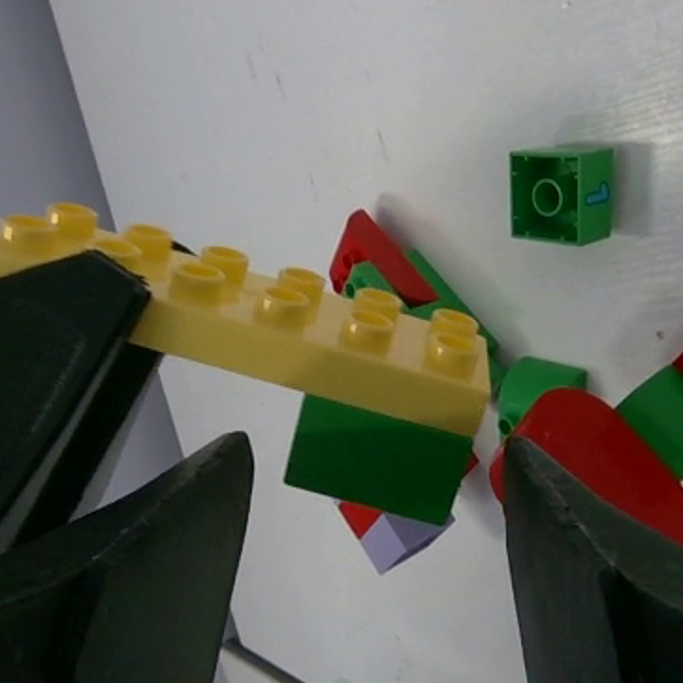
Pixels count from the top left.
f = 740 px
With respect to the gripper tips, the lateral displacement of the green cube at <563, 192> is six centimetres right.
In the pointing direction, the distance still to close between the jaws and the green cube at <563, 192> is thirteen centimetres.
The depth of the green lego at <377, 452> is thirteen centimetres.
